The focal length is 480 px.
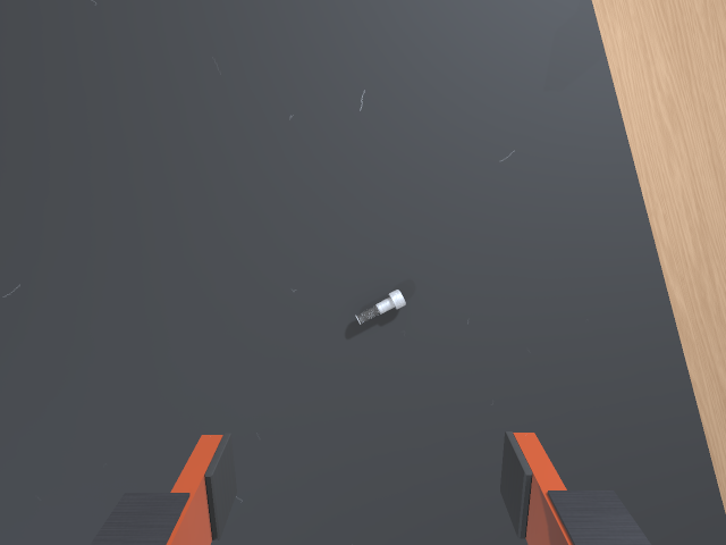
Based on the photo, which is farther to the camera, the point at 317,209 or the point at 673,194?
the point at 673,194

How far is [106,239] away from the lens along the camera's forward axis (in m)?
0.326

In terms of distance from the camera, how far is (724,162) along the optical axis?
1.326 metres

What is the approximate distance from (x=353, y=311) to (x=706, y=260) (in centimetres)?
138.0

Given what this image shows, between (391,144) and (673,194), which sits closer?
(391,144)

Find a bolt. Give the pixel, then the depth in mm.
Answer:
(383, 305), 329 mm

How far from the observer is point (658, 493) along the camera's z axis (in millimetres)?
356

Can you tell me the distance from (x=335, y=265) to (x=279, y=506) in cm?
17.5

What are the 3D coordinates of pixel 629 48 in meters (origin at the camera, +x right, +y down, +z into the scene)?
(0.727, -0.613, 1.303)

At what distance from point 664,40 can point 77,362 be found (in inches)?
62.29

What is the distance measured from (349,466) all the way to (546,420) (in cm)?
14.7

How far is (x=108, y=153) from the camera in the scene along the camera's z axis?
0.325 meters

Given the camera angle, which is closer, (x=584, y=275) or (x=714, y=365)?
(x=584, y=275)

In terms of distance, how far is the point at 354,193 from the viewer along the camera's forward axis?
0.337 meters

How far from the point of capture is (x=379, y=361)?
34.0 centimetres

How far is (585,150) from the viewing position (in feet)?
1.144

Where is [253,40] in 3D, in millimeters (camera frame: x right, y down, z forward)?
(-76, -161, 331)

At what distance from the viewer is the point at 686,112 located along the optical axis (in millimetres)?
1317
